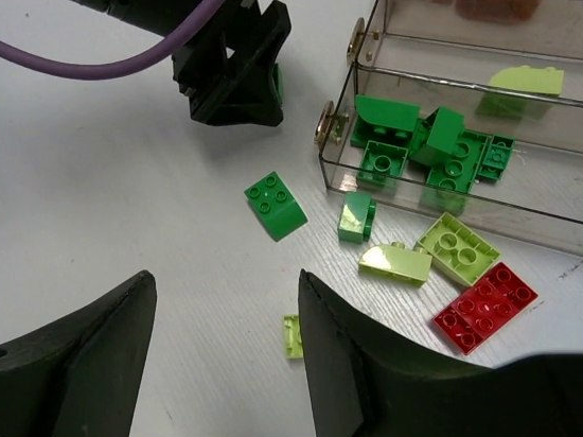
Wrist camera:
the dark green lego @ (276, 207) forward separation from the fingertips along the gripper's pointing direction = 151 millimeters.
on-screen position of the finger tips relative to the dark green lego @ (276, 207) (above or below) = Below.
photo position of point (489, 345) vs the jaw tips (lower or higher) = Lower.
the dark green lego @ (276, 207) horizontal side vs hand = Right.
